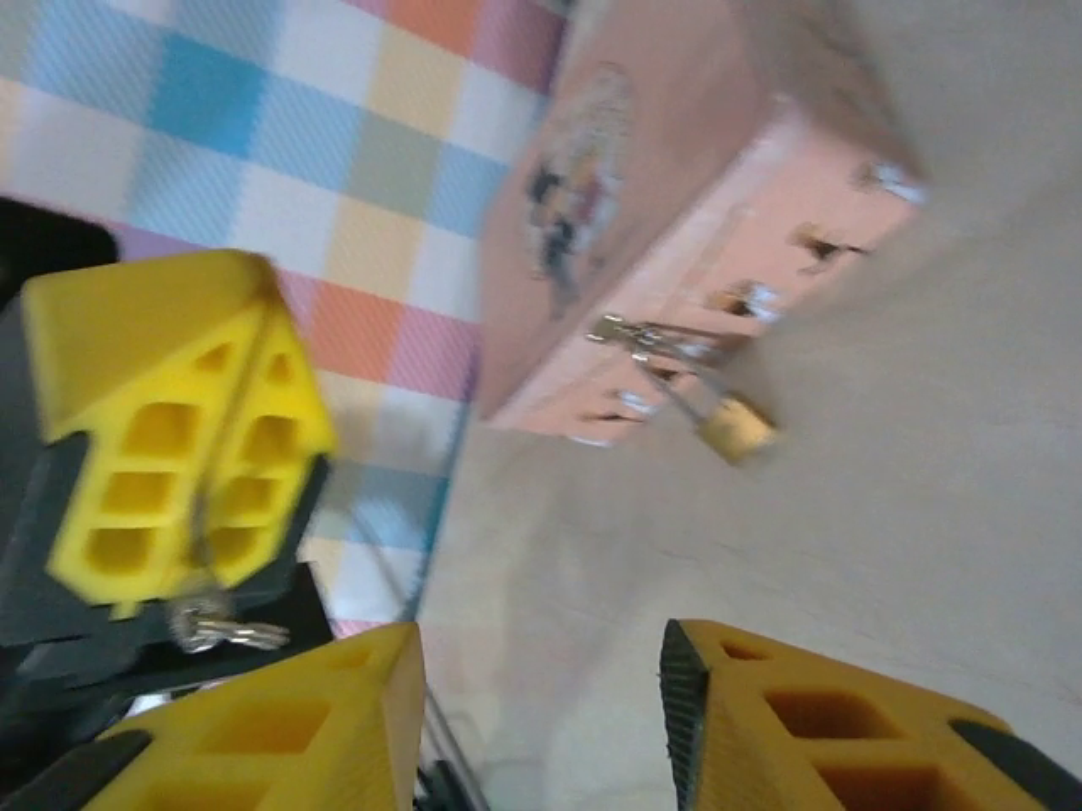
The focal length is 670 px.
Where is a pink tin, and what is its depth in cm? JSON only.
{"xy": [660, 186], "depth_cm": 27.8}
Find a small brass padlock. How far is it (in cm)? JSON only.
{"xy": [734, 424], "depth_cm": 30.5}
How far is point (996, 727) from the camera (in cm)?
6.2
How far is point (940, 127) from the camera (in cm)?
26.3
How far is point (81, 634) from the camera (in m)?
0.113
